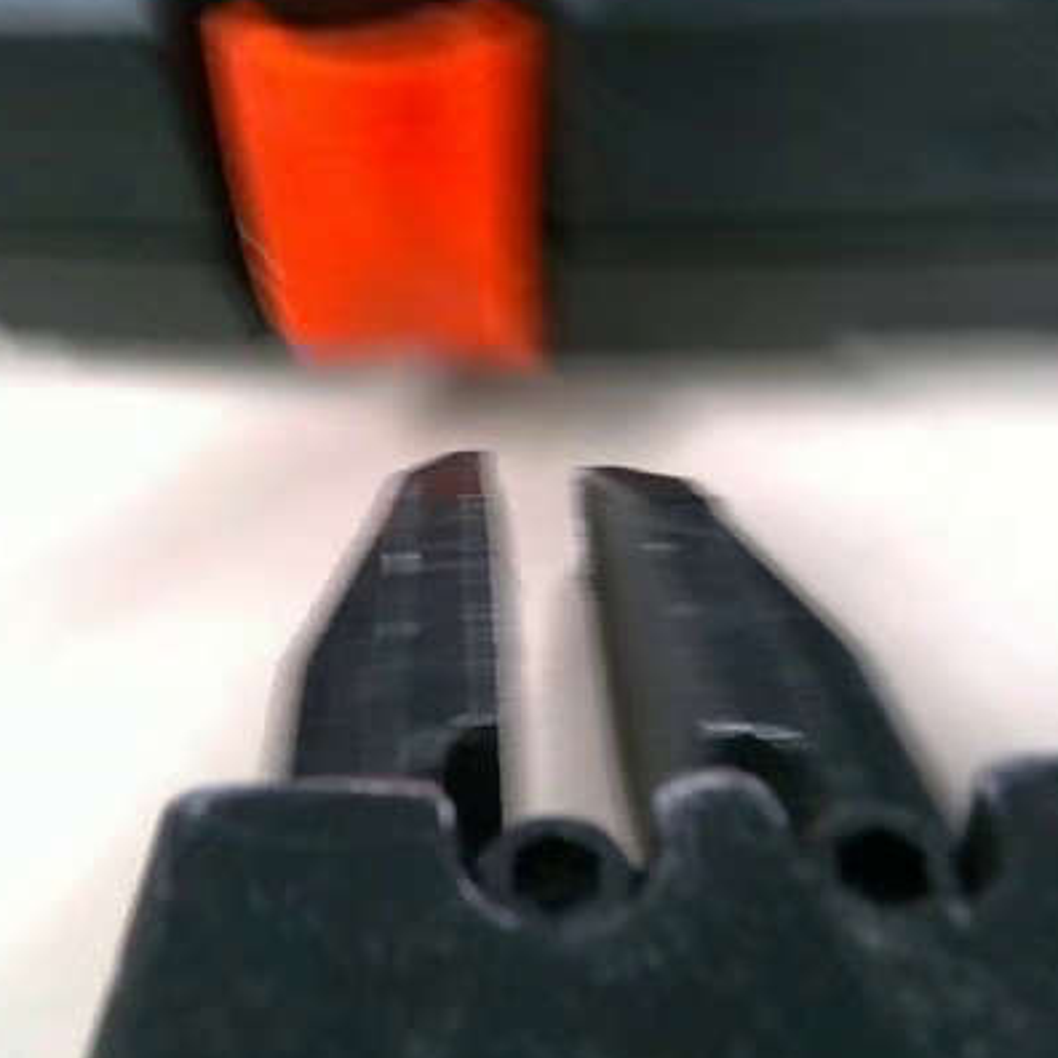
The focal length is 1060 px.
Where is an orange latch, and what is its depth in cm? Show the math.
Position in the image: (375, 174)
Opposite edges: (228, 177), (543, 177)
Apparent size = 543 - 228 = 315 px
Physical size: about 2.8 cm
Depth = focal length * physical size / apparent size = 1060 * 2.8 / 315 = 9.4 cm
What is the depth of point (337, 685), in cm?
6.7
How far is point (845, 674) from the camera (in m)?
0.069
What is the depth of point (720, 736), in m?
0.065
